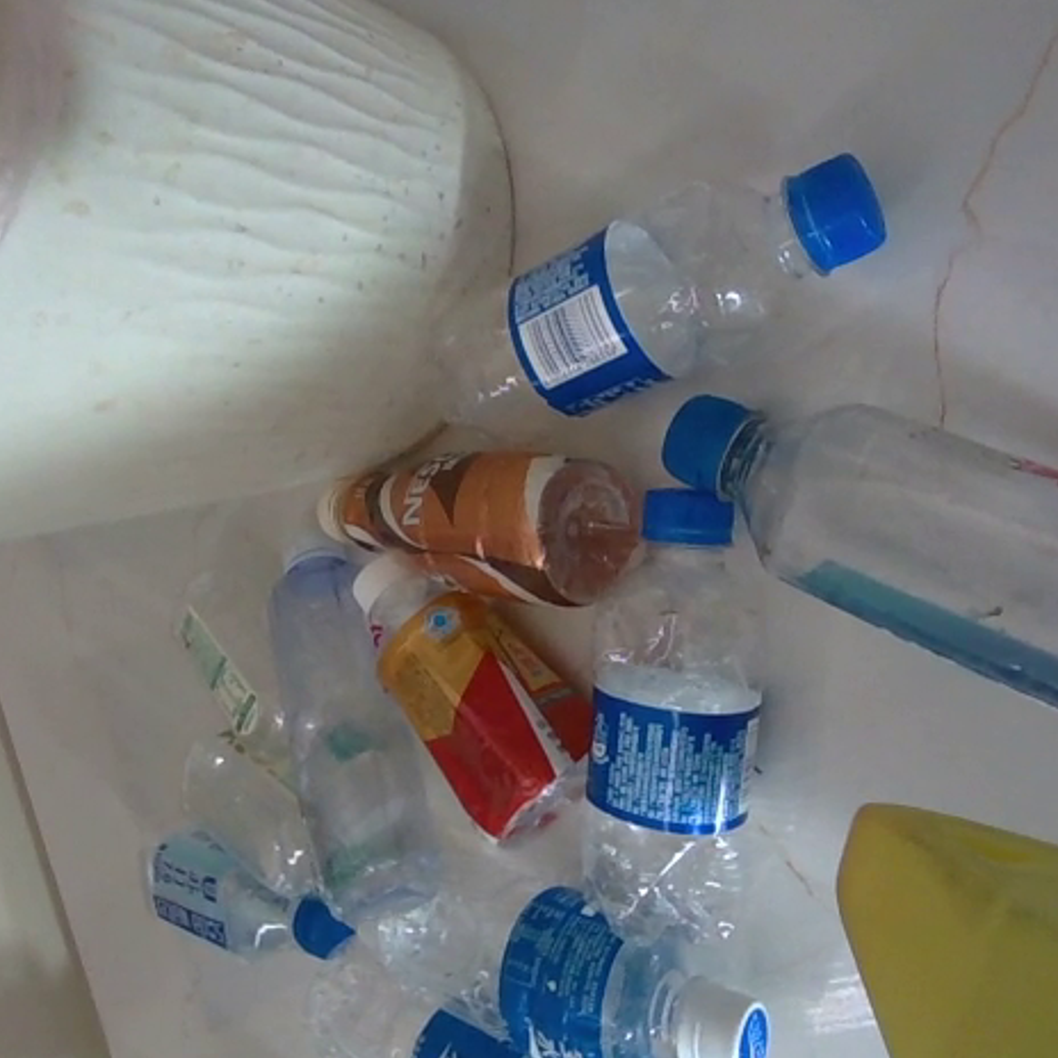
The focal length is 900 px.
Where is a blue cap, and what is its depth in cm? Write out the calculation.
Pixel: (835, 210)
Edges: (816, 167), (856, 259)
Apparent size = sqrt((856 - 816)**2 + (259 - 167)**2) = 100 px
Physical size ~ 2.9 cm
Distance from the camera = focal length * physical size / apparent size = 900 * 2.9 / 100 = 26.1 cm
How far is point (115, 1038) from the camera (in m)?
0.753
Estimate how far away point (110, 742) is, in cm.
69.7
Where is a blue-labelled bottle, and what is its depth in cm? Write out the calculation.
Pixel: (981, 552)
Edges: (880, 626), (963, 439)
Apparent size = sqrt((963 - 880)**2 + (626 - 439)**2) = 205 px
Physical size ~ 5.6 cm
Distance from the camera = focal length * physical size / apparent size = 900 * 5.6 / 205 = 24.6 cm
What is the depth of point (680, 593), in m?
0.299
